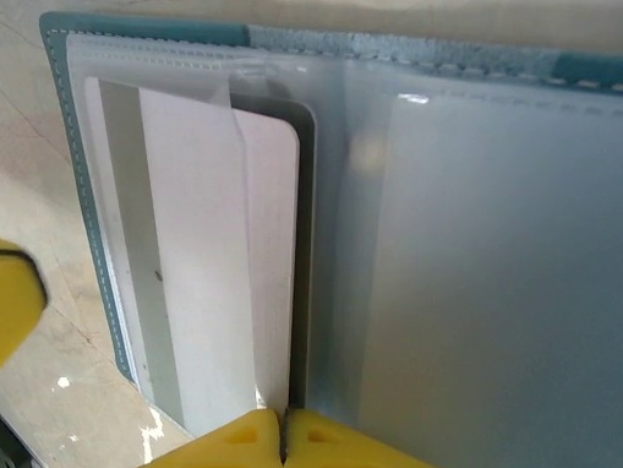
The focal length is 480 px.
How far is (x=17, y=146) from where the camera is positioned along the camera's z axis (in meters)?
0.14

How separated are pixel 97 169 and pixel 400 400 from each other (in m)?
0.09

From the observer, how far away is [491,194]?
65 mm

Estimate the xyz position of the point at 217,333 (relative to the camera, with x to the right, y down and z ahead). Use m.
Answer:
(-0.020, 0.021, 0.100)

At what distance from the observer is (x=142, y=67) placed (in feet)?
0.30

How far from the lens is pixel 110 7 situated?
0.315 ft

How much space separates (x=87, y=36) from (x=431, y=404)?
0.10m

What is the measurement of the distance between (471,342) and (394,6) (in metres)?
0.05

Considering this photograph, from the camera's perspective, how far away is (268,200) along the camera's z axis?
79mm

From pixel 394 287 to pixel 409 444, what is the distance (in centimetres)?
3.3

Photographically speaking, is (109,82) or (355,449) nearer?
(355,449)

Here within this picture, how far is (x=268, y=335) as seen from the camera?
0.09m

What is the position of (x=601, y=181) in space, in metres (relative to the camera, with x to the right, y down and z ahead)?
(0.034, -0.006, 0.059)

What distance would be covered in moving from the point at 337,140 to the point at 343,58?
0.01 metres

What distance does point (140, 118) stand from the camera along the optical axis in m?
0.09

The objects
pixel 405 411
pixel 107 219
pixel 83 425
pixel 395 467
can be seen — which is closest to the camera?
pixel 395 467

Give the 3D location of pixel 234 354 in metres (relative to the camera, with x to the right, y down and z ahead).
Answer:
(-0.016, 0.025, 0.098)

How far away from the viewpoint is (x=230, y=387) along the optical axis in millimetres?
104

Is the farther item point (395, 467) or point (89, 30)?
point (89, 30)

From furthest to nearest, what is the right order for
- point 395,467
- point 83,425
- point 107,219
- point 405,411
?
point 83,425 > point 107,219 > point 405,411 > point 395,467

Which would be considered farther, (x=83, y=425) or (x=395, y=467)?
(x=83, y=425)

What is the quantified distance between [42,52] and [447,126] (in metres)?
0.10

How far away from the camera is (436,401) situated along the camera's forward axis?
0.08m
